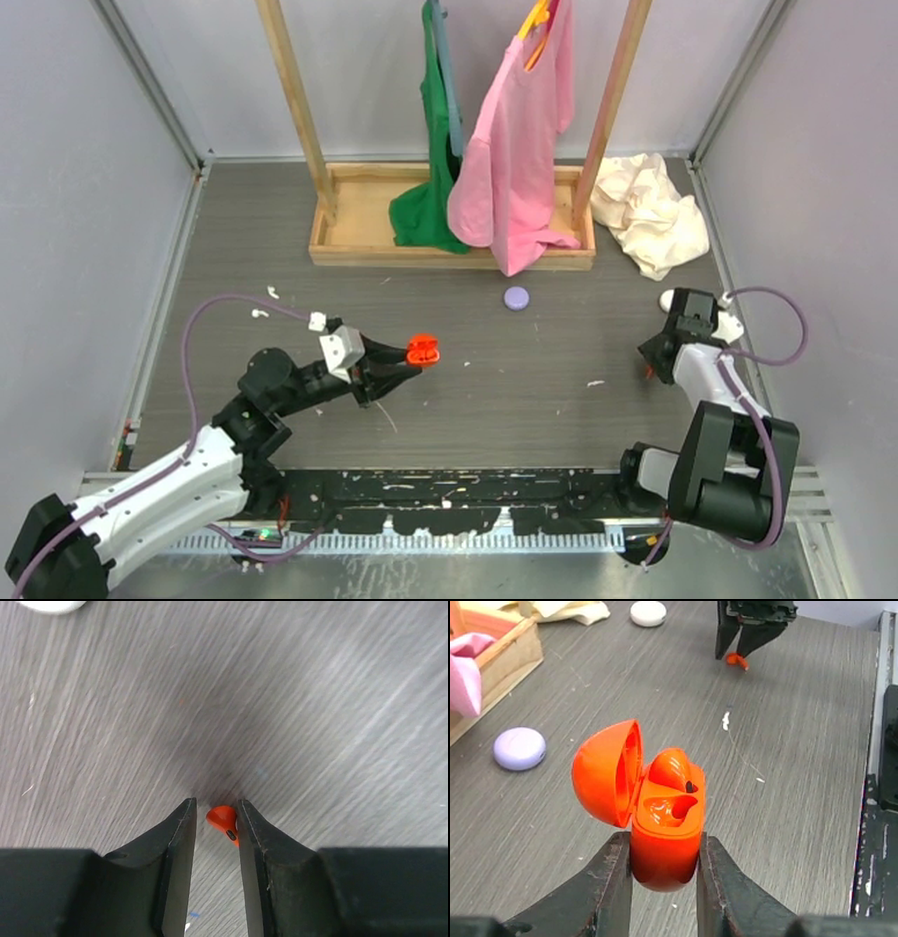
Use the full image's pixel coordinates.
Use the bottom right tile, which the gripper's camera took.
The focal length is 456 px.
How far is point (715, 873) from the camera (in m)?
0.105
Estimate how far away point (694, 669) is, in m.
0.559
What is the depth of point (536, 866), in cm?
36.3
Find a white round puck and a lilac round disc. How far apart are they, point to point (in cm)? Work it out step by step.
White round puck: pixel (648, 613), depth ≈ 61.9 cm
Lilac round disc: pixel (518, 748), depth ≈ 42.5 cm
Difference across the image ≈ 23.3 cm
Depth difference = 61.9 − 42.5 = 19.4 cm
Total distance = √(difference across the image² + depth difference²) = √(23.3² + 19.4²) = 30.3 cm
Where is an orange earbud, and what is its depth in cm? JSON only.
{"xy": [671, 769], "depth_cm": 14.3}
